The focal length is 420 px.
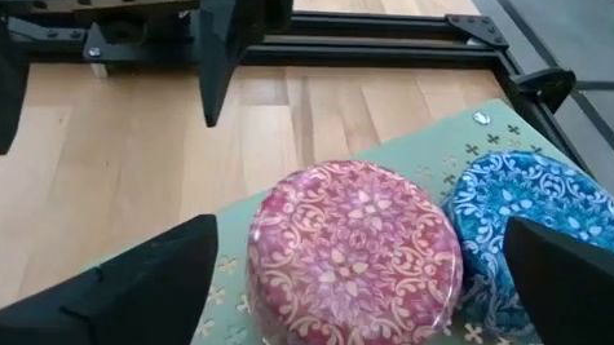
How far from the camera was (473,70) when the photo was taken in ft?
1.537

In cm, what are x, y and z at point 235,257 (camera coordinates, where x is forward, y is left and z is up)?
(15.1, 2.5, -3.0)

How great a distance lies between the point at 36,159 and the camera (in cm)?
33.9

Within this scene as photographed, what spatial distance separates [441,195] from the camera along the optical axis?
179 mm

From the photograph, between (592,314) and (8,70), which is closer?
(592,314)

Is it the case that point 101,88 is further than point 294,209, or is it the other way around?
point 101,88

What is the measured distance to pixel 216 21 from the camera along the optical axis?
0.188m

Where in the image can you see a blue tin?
[544, 186]

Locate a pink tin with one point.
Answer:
(354, 255)

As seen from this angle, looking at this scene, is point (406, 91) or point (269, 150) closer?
point (269, 150)

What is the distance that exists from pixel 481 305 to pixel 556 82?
388 millimetres

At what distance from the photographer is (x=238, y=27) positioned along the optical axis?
0.198m

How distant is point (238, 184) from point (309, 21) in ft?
0.731

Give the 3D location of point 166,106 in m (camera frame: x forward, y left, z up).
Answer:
(0.388, 0.128, 0.060)

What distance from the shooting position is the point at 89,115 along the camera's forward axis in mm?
372

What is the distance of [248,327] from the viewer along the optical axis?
0.448ft

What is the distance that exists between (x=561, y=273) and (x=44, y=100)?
1.371ft

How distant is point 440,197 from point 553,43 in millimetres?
2419

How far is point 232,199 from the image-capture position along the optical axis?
334mm
